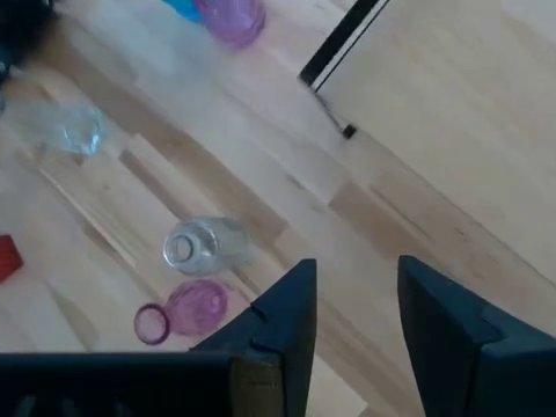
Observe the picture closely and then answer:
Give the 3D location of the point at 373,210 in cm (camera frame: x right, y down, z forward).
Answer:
(10.5, 0.2, 39.9)

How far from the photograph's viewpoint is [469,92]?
236mm

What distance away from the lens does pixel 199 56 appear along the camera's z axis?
1.565 feet

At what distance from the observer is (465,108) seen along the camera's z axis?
23.7 cm

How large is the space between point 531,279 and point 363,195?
0.189m

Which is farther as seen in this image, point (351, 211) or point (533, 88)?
point (351, 211)

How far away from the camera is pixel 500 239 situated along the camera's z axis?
22.8cm

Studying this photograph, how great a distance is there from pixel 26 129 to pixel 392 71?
527mm

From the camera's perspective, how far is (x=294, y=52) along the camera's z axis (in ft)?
1.429

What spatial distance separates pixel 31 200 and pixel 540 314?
64.1cm

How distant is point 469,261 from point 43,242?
0.542m

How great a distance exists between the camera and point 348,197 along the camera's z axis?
1.342 ft

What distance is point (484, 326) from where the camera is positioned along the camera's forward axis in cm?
6.2

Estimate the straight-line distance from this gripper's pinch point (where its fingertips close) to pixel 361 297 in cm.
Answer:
31.1

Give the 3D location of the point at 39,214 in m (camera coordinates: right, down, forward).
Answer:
(-0.321, 0.009, 0.549)

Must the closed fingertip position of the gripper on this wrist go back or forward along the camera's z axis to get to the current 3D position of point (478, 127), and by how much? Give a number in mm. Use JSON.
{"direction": "forward", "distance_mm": 127}

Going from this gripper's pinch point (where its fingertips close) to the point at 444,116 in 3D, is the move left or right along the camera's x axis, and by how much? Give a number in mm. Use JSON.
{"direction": "right", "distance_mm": 89}

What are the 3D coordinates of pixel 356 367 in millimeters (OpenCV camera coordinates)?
(86, 173, 400)

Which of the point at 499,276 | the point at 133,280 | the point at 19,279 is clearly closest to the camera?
the point at 499,276

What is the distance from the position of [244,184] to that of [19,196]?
0.338 m

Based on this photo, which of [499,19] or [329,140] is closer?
[499,19]

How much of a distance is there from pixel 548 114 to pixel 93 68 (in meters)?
0.533

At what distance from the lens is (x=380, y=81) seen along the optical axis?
0.256 meters

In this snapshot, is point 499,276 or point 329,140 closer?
point 499,276

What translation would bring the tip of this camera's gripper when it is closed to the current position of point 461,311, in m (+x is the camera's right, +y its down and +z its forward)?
(0.011, 0.001, -0.039)

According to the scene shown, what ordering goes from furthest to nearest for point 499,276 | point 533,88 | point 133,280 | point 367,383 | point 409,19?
1. point 133,280
2. point 367,383
3. point 499,276
4. point 409,19
5. point 533,88

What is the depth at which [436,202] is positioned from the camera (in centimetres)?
37.8
